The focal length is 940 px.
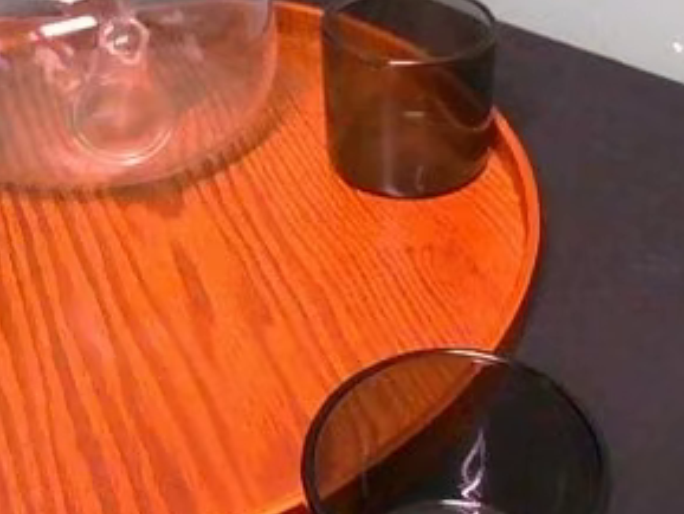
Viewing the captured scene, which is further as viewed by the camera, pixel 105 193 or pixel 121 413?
pixel 105 193

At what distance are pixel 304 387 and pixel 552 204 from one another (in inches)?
5.34

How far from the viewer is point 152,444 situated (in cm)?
27.1

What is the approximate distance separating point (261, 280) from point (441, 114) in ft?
0.286

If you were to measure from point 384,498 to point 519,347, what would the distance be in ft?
0.258

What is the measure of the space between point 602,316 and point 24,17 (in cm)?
21.7

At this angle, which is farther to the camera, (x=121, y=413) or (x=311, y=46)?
(x=311, y=46)

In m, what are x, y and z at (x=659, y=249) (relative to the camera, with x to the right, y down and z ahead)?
(0.118, -0.003, 0.336)

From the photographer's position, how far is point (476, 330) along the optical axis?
29.9cm

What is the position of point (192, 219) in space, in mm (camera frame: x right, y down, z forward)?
(-54, -14, 356)

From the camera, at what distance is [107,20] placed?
32.7cm

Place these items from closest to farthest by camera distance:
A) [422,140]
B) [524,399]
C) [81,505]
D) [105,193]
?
[524,399]
[81,505]
[422,140]
[105,193]

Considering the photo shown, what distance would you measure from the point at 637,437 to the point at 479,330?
61 mm

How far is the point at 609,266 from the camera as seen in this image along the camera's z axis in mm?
330

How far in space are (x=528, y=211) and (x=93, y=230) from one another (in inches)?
6.17

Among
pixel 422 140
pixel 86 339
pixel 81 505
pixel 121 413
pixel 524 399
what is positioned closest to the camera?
pixel 524 399

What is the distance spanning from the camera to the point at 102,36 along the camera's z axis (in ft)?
1.069

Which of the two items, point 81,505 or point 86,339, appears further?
point 86,339

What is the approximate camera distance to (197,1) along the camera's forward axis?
13.70 inches

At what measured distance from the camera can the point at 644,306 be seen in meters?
0.312

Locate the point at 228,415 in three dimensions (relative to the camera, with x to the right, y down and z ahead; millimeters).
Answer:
(-32, 46, 277)

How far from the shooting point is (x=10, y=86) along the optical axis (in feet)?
1.095

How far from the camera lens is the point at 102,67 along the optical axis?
0.328 meters
